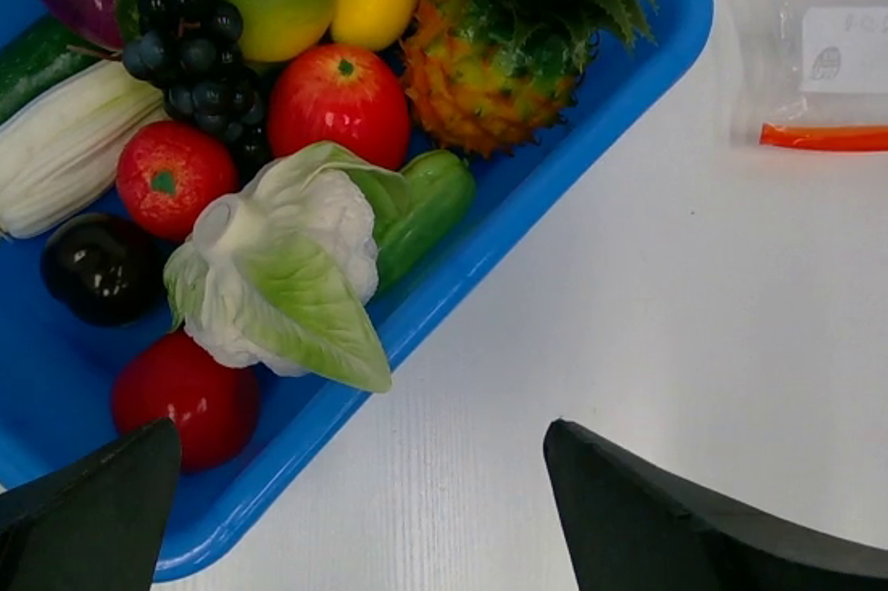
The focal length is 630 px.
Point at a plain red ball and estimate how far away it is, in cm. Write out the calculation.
Pixel: (187, 398)
Endpoints: (124, 367), (249, 438)
Apparent span = √((249 − 124)² + (438 − 367)²) = 144 px
Physical span ≈ 7.2 cm
Depth = focal length × physical span / apparent span = 630 × 7.2 / 144 = 31.5 cm
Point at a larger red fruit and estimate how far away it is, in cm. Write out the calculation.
Pixel: (337, 103)
Endpoints: (271, 96), (407, 111)
Apparent span = √((407 − 271)² + (111 − 96)²) = 137 px
Physical span ≈ 7.4 cm
Depth = focal length × physical span / apparent span = 630 × 7.4 / 137 = 34.0 cm
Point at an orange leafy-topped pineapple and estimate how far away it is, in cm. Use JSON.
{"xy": [502, 66], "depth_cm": 30.7}
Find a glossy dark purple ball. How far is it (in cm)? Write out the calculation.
Pixel: (99, 268)
Endpoints: (71, 308), (139, 228)
Apparent span = √((139 − 71)² + (308 − 228)²) = 105 px
Physical span ≈ 5.6 cm
Depth = focal length × physical span / apparent span = 630 × 5.6 / 105 = 33.6 cm
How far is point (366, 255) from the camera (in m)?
0.29
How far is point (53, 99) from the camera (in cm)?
33.4
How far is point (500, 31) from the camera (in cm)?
30.2
